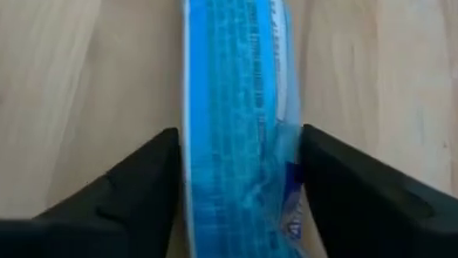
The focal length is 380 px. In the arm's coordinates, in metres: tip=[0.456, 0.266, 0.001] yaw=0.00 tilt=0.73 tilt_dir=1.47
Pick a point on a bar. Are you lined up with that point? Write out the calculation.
Bar: at (238, 40)
Where the gripper would land if it went straight down: (239, 140)
Gap right in the picture ~ -0.006 m
Gap up in the picture ~ 0.017 m
Picture right, in the arm's axes = (cos(yaw), sin(yaw)) = (cos(0.00), sin(0.00)) = (1.000, 0.000)
Picture up, in the arm's axes = (-sin(yaw), cos(yaw)) = (0.000, 1.000)
Move = gap right * picture right + gap up * picture up = -0.006 * (1.000, 0.000) + 0.017 * (0.000, 1.000) = (-0.006, 0.017) m
New position = tip + move = (0.456, 0.266) + (-0.006, 0.017) = (0.450, 0.283) m
Distance to move = sqrt((-0.006)**2 + 0.017**2) = 0.018 m
Lined up (within 0.02 m)? 0.018 < 0.02, so yes
